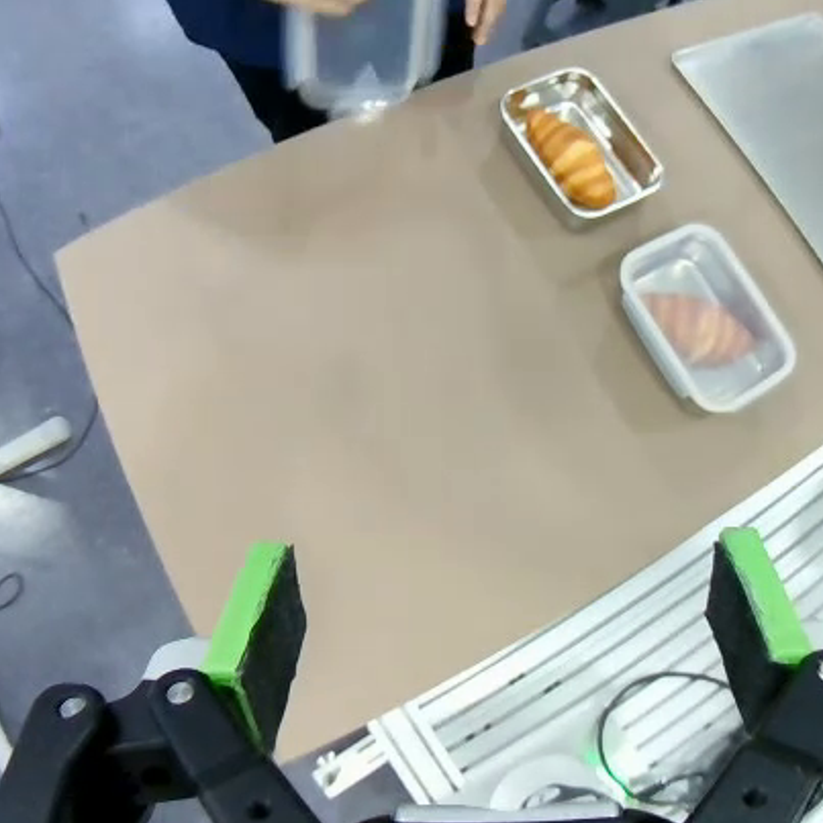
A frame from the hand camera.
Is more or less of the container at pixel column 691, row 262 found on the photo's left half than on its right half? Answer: less
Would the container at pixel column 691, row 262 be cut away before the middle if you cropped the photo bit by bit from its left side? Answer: no
